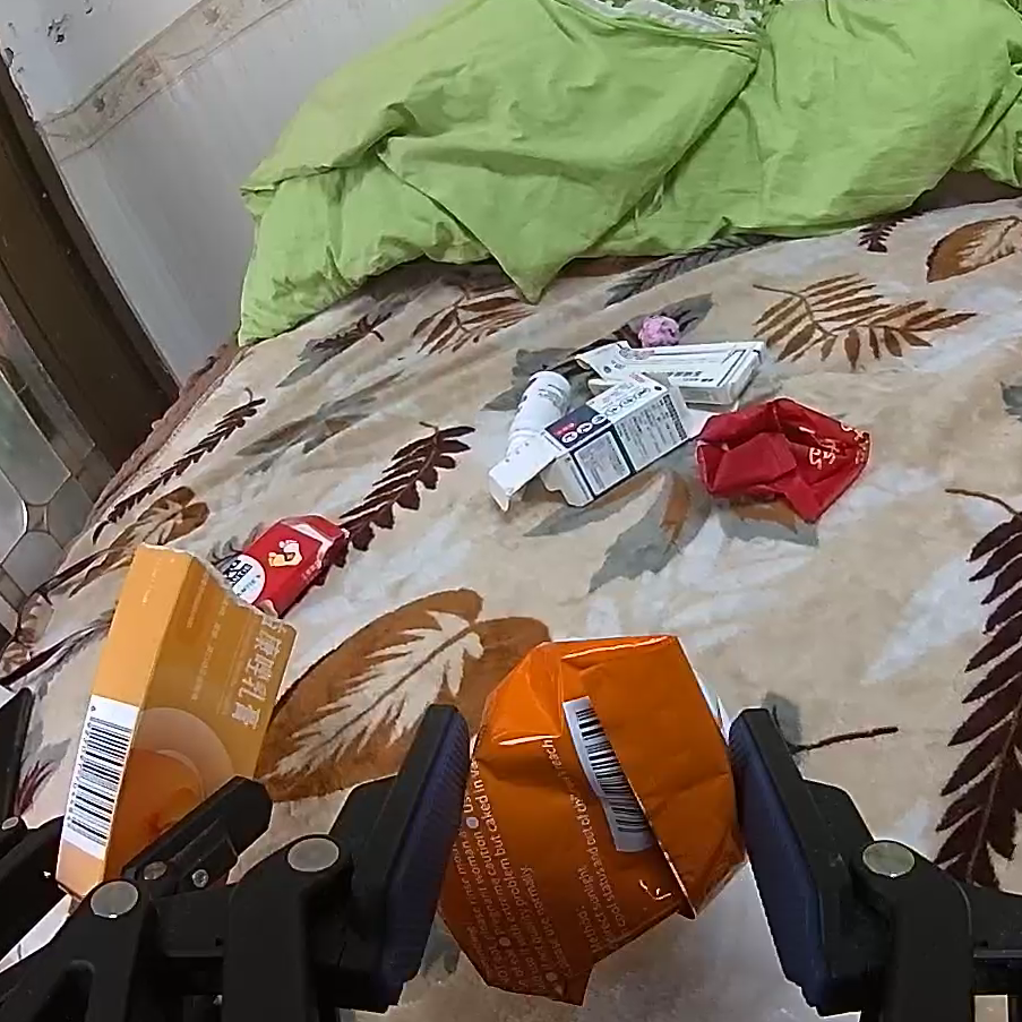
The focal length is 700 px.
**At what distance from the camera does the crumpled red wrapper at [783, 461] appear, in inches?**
Approx. 12.9in.

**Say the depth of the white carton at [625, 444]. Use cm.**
Approx. 38.1cm.

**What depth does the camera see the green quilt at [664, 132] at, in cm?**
Approx. 56.9cm.

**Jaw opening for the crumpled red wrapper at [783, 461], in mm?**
Approx. 52mm.

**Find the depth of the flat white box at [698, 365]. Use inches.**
Approx. 16.4in.

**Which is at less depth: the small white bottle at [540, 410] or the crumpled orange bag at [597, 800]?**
The crumpled orange bag.

